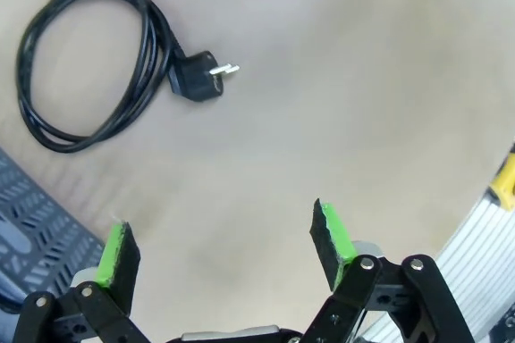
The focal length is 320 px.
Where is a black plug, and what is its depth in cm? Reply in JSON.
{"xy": [196, 75], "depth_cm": 23.8}
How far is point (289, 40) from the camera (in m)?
0.264
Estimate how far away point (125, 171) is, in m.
0.281
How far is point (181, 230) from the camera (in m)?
0.293
